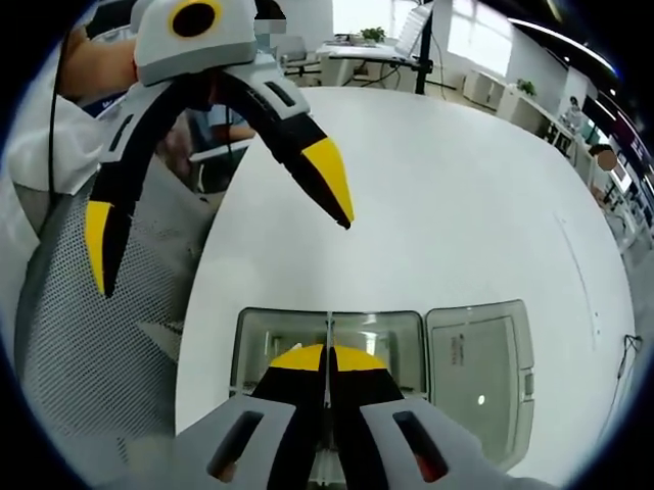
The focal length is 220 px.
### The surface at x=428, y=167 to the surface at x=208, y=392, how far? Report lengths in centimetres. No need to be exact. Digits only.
37

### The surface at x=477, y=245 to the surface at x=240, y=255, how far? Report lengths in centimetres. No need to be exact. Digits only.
26

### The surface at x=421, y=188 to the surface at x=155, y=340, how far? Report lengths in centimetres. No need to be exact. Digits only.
35

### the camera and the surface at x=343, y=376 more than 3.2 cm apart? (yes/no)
Yes.

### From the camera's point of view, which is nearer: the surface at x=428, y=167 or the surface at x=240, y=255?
surface at x=240, y=255

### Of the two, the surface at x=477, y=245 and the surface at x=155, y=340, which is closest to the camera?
surface at x=155, y=340

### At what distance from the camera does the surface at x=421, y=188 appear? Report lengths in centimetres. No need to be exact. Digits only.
25

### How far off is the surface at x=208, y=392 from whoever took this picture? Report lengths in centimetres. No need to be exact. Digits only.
13

